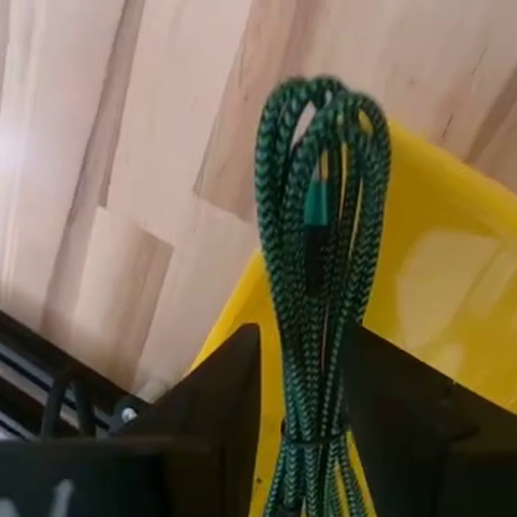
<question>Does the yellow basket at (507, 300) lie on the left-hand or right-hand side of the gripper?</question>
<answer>Right</answer>
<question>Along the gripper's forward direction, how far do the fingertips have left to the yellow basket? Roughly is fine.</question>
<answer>~0.06 m</answer>
